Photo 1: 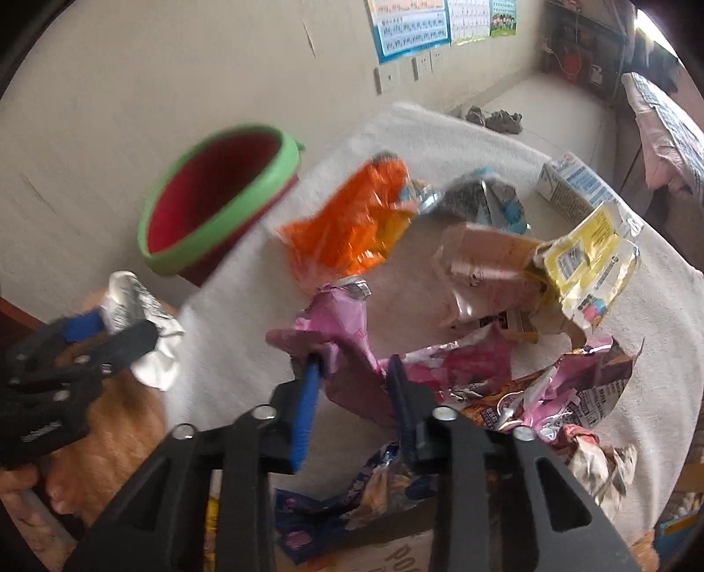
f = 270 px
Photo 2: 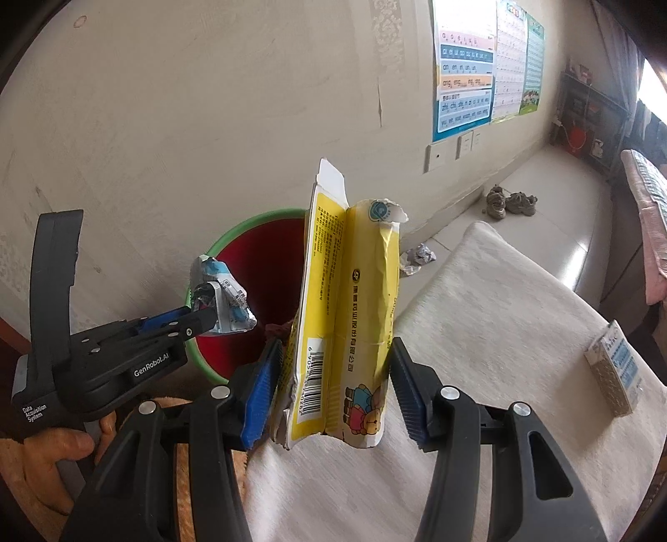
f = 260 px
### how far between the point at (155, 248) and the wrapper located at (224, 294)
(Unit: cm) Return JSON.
{"answer_cm": 26}

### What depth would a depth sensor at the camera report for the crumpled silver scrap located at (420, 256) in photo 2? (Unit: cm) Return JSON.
{"answer_cm": 83}

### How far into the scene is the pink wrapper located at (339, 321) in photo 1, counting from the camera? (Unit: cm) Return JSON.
{"answer_cm": 11}

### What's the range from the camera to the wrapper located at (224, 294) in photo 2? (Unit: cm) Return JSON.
{"answer_cm": 19}

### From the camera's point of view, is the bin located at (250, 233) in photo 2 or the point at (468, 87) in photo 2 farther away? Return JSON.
{"answer": "point at (468, 87) in photo 2"}

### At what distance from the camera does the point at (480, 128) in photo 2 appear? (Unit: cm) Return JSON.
{"answer_cm": 68}

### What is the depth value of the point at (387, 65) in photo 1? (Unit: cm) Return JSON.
{"answer_cm": 54}

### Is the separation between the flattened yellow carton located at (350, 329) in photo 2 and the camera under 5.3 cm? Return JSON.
{"answer": false}

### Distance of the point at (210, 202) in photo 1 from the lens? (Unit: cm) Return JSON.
{"answer_cm": 40}

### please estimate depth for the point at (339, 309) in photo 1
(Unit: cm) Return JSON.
{"answer_cm": 11}

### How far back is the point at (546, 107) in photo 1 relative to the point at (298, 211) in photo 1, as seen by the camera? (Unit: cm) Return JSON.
{"answer_cm": 68}

